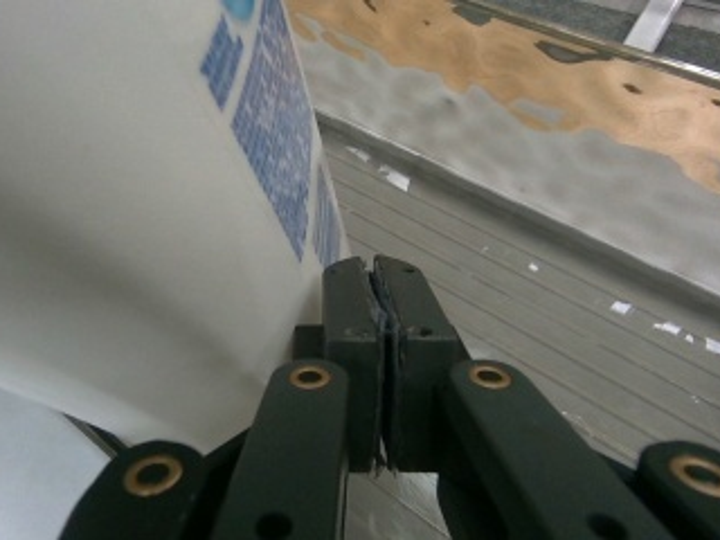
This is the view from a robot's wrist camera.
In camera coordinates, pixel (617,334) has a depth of 17.5 cm.
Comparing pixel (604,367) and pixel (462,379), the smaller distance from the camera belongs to pixel (462,379).
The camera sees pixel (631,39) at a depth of 114.0 cm.
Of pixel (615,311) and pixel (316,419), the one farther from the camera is pixel (615,311).
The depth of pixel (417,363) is 8.0 cm.
